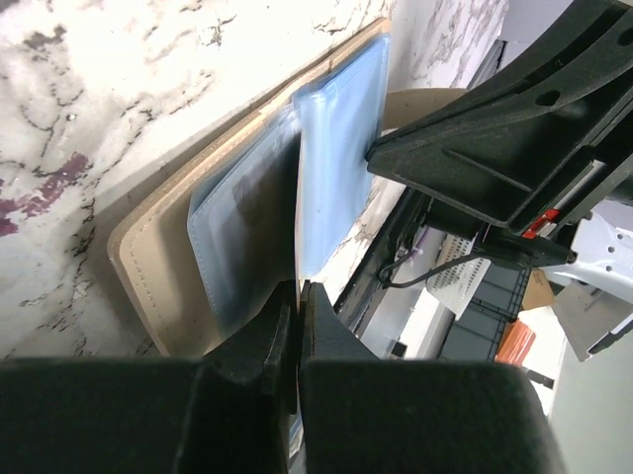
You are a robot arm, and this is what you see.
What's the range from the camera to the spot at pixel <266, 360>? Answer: 75 mm
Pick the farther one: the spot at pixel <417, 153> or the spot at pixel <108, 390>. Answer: the spot at pixel <417, 153>
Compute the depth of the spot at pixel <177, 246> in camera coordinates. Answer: 98 mm
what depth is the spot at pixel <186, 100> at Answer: 93 mm
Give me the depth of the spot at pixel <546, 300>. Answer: 2663 mm
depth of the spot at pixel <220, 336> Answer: 126 mm
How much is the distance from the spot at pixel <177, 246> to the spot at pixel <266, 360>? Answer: 41 mm
